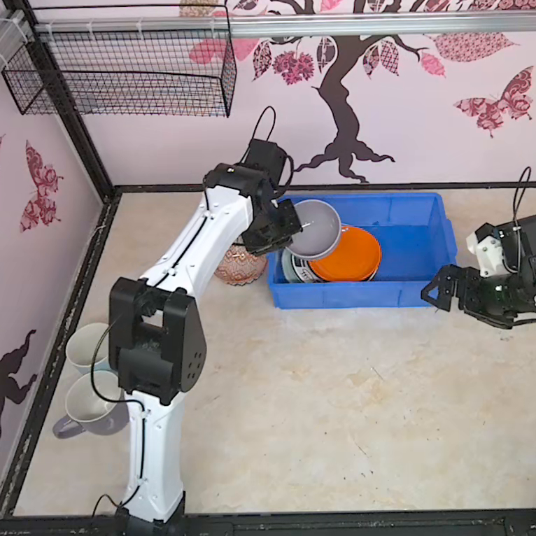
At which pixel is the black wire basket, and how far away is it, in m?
(48, 74), 0.977 m
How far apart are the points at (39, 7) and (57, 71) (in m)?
0.117
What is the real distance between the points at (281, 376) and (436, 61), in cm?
69.7
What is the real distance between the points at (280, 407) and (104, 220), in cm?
66.8
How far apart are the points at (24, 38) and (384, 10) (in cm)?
64.2
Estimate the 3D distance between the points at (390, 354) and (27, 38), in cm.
86.9
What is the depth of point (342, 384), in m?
0.926
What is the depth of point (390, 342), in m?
0.979
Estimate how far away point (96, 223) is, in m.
1.228
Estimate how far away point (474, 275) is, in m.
0.736
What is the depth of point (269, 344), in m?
0.970
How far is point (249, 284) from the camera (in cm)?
101.5
